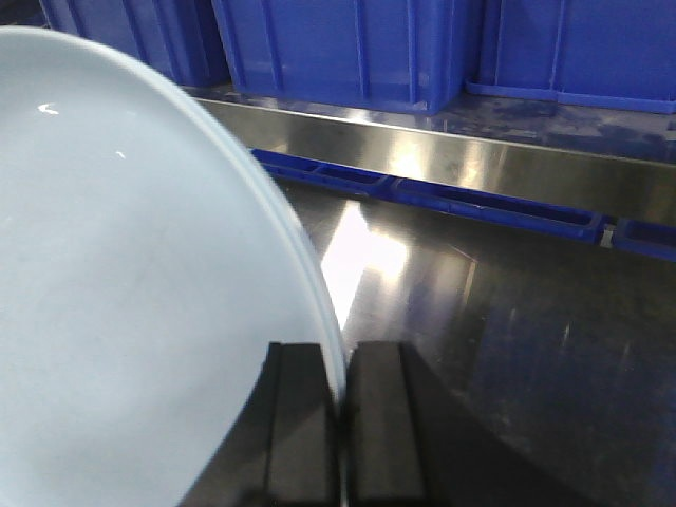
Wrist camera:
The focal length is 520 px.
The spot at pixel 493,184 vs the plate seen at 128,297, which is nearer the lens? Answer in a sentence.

Between the spot at pixel 493,184 and the plate seen at 128,297, the one more in the foreground is the plate seen at 128,297.

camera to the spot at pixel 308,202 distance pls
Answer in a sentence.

The spot at pixel 308,202 lies at roughly 68.9 cm from the camera.

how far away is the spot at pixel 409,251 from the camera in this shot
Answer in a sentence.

The spot at pixel 409,251 is at a depth of 57.2 cm.

